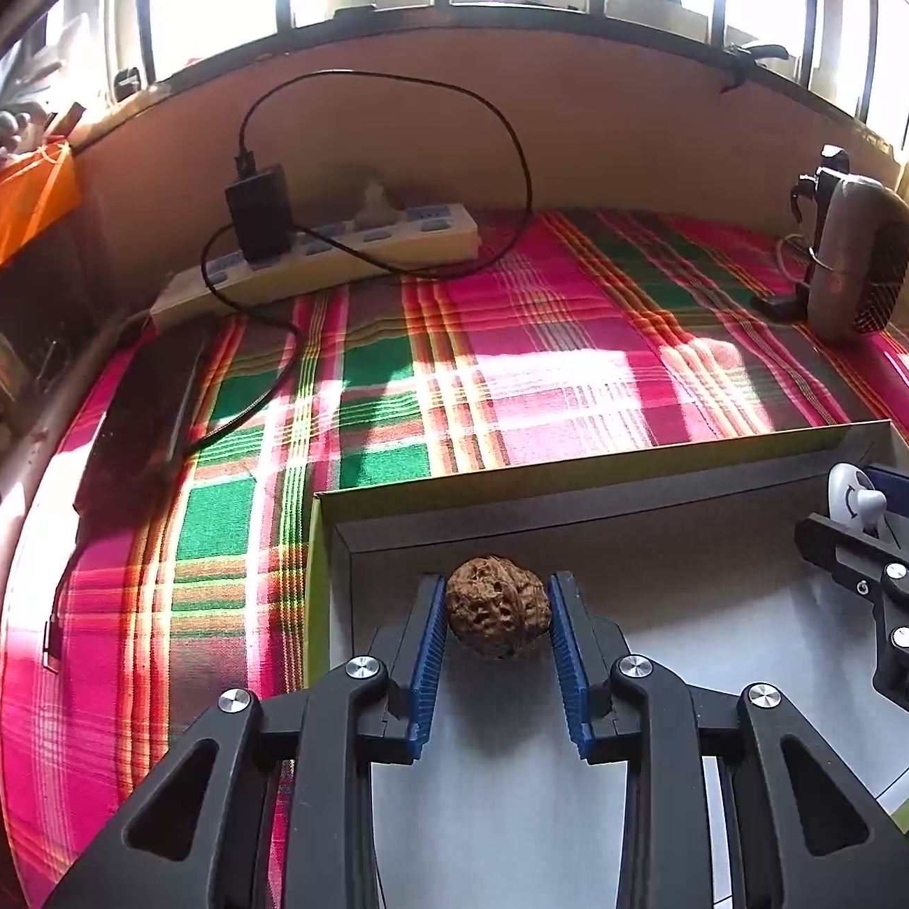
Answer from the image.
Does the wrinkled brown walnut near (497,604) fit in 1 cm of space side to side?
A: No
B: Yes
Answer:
A
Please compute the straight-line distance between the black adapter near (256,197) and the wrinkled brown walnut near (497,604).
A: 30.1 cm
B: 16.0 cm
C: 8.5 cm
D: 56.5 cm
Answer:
A
